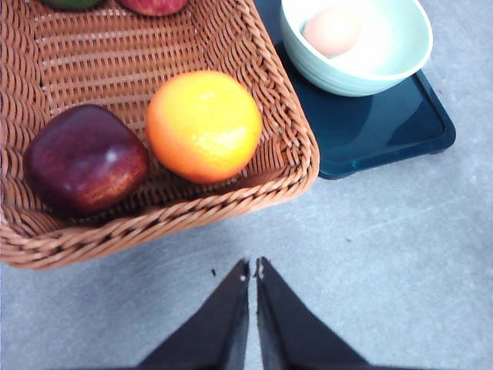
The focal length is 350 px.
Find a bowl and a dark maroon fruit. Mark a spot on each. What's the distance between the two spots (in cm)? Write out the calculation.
Bowl: pixel (393, 49), depth ≈ 34.2 cm
Dark maroon fruit: pixel (86, 162), depth ≈ 19.0 cm
Offset in the image plane ≈ 25.4 cm
Depth offset = 34.2 - 19.0 = 15.2 cm
Straight-line distance = √(offset in the image plane² + depth offset²) = √(25.4² + 15.2²) = 29.6 cm
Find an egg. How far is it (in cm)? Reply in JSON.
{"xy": [333, 31], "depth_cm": 33.3}
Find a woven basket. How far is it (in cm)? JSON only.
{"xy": [106, 55], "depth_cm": 28.4}
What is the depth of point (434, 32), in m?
0.41
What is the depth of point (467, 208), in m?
0.33
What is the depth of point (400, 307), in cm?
27.3
